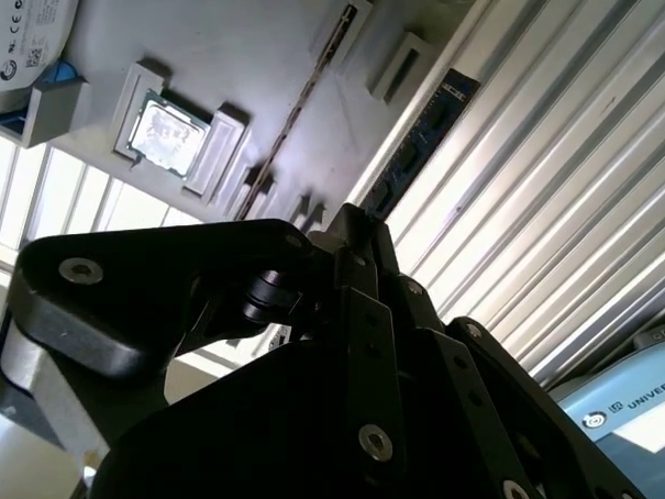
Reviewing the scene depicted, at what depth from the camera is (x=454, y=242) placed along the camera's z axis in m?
0.290

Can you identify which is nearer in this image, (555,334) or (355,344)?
(355,344)

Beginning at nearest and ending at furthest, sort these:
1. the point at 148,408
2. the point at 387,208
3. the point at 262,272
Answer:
the point at 148,408
the point at 262,272
the point at 387,208

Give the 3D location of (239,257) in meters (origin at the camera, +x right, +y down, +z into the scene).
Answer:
(-0.021, 0.002, 0.097)

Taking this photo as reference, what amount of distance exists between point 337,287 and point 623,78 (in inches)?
9.27

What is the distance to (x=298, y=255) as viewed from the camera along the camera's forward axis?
0.349 ft

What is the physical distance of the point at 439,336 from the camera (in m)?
0.097

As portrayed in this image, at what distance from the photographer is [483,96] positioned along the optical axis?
0.244 meters

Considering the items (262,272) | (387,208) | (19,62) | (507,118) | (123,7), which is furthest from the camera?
(507,118)

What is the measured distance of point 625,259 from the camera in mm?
294

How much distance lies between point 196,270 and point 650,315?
1.154ft

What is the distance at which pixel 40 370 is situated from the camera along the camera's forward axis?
71 mm

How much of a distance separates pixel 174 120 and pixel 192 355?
0.624ft

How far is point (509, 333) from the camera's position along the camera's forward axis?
327 millimetres

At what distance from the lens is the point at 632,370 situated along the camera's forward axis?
29.4 centimetres

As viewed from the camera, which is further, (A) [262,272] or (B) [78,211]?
(B) [78,211]

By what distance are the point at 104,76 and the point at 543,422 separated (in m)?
0.259

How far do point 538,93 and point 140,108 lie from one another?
0.726ft

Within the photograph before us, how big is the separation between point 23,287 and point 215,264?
0.111 feet

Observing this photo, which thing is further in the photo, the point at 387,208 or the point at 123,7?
the point at 123,7

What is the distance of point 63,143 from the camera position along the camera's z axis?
0.840 feet

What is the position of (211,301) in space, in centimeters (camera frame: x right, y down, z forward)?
(-2.7, 1.2, 9.7)

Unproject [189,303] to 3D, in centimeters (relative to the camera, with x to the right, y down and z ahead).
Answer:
(-2.7, 1.0, 8.3)
